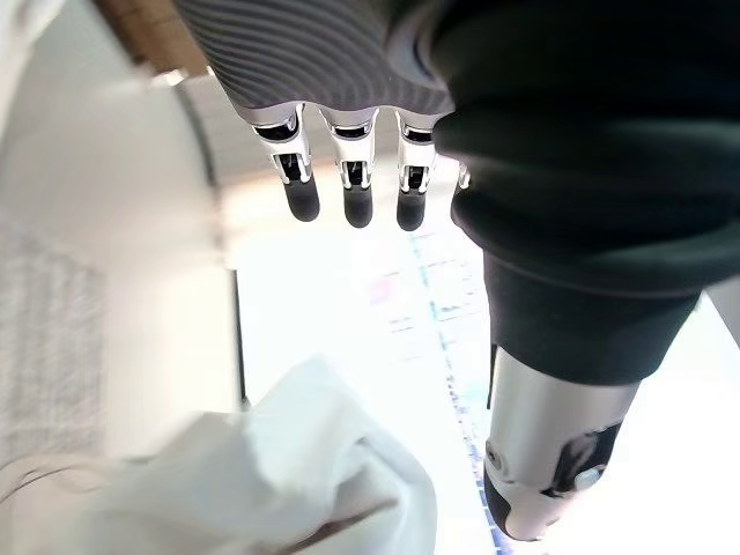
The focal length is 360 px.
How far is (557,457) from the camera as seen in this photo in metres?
0.069

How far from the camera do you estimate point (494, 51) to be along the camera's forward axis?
45 mm

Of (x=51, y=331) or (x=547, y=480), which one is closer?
(x=547, y=480)

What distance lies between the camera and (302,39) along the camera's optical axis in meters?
0.068

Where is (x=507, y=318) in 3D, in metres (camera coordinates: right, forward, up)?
(0.022, 0.062, -0.004)

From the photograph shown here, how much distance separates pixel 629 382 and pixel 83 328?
1385 millimetres

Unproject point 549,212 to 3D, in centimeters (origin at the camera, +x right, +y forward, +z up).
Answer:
(2.3, 4.9, 1.1)

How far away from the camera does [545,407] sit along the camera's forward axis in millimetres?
64

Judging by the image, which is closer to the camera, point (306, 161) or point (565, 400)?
point (565, 400)

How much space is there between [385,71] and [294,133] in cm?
7.4

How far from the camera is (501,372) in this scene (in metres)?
0.071

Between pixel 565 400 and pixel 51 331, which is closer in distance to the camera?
pixel 565 400

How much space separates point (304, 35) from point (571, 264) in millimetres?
62

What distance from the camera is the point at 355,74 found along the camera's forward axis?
74mm

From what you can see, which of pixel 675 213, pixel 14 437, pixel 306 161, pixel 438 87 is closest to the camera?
pixel 675 213

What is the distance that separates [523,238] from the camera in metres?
0.051

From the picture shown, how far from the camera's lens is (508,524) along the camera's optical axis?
0.292 feet

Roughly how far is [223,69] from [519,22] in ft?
0.244

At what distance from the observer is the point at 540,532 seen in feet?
0.291

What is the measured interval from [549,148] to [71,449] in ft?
4.252

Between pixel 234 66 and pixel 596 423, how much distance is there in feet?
0.340

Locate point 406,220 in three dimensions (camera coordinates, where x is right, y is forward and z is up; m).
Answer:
(0.015, 0.188, 0.040)

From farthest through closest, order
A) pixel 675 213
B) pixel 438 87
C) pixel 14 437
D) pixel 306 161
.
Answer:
1. pixel 14 437
2. pixel 306 161
3. pixel 438 87
4. pixel 675 213
